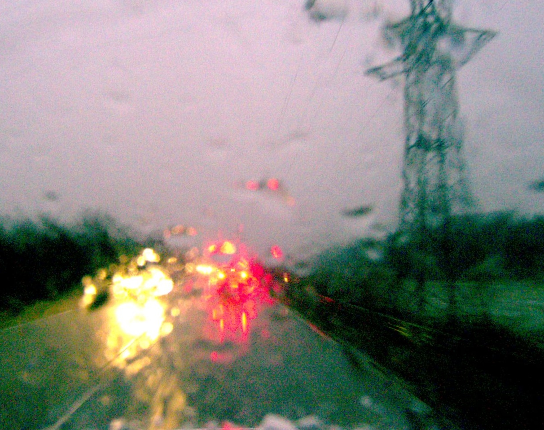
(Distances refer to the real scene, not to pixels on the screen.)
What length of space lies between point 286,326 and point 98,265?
20.2 metres

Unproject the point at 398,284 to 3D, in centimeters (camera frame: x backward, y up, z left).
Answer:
(-975, -152, -267)

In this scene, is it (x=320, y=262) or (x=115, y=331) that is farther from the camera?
(x=320, y=262)

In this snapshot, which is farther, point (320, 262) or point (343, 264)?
point (320, 262)

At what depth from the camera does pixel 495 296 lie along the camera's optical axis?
6789 millimetres

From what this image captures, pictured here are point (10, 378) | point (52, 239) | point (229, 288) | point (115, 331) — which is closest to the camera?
point (10, 378)

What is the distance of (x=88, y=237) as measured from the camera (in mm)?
37264

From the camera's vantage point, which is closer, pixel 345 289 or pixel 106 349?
pixel 106 349

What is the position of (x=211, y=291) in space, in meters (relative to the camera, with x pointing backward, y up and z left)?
(-21.34, -3.80, 3.15)

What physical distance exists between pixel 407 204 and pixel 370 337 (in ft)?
62.5

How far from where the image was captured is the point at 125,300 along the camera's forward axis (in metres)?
21.5

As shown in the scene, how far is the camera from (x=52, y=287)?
23.4 m

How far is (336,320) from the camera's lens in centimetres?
1135

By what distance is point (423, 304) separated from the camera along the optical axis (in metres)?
9.02

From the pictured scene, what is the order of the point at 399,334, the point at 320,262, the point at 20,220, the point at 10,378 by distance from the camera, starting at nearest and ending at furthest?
the point at 10,378 < the point at 399,334 < the point at 320,262 < the point at 20,220

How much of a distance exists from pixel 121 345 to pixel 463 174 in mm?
21977

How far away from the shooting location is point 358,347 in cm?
810

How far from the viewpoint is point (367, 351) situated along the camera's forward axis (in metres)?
7.69

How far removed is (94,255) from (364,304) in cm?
2958

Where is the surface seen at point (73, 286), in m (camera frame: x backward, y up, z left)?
(-27.54, -4.69, 13.43)

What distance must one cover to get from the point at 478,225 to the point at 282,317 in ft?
52.4

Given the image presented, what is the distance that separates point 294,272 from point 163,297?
6944mm

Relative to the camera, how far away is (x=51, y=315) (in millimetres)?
12696
